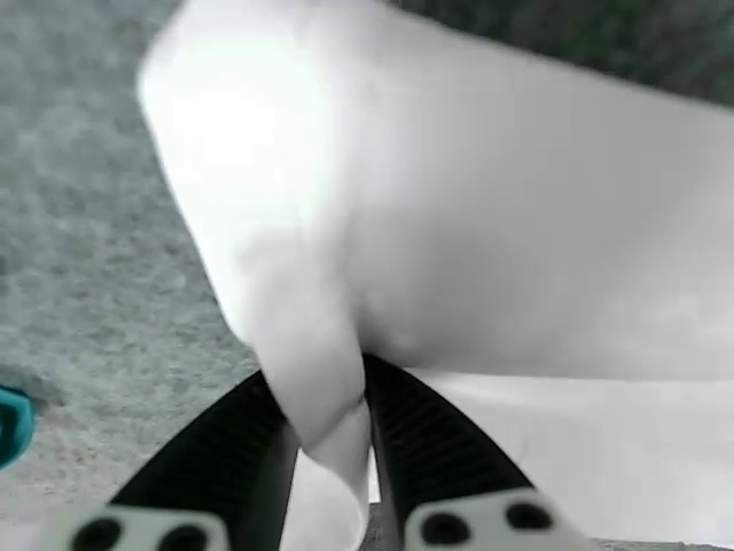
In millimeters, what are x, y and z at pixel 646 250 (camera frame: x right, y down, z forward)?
(43, -3, 77)

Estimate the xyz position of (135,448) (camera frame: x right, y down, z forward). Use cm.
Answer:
(-7.0, 5.7, 16.8)

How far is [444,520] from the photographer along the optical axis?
74 mm

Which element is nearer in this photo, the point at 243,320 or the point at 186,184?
the point at 186,184

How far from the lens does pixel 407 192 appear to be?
0.072 m

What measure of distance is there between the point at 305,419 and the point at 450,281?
0.163 feet

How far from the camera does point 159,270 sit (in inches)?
3.55

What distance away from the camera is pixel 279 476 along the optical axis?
9.5 cm

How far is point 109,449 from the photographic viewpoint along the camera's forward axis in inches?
6.72

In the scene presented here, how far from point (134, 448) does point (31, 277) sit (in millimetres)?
94

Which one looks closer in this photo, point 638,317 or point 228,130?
point 228,130

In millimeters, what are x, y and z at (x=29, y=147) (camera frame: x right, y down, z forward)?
(-42, -16, 68)

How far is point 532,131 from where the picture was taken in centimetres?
6.2

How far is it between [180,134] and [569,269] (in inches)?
2.36

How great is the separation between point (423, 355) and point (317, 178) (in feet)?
0.170

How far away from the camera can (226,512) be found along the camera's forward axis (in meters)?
0.078

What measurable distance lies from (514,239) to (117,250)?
0.063m

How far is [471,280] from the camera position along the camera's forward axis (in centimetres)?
8.6

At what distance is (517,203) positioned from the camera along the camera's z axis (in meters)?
0.072

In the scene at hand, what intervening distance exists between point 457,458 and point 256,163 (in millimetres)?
58

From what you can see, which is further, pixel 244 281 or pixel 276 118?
pixel 244 281
